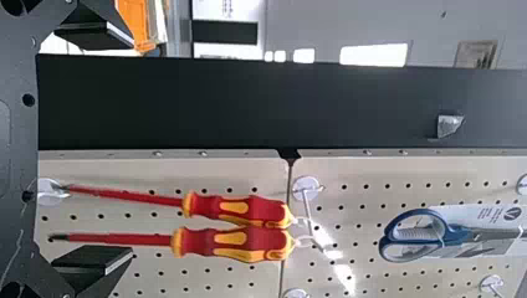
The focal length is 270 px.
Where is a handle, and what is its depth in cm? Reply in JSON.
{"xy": [251, 245], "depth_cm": 21.8}
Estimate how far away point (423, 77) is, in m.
0.336
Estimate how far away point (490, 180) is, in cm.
35.9
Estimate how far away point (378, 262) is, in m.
0.381
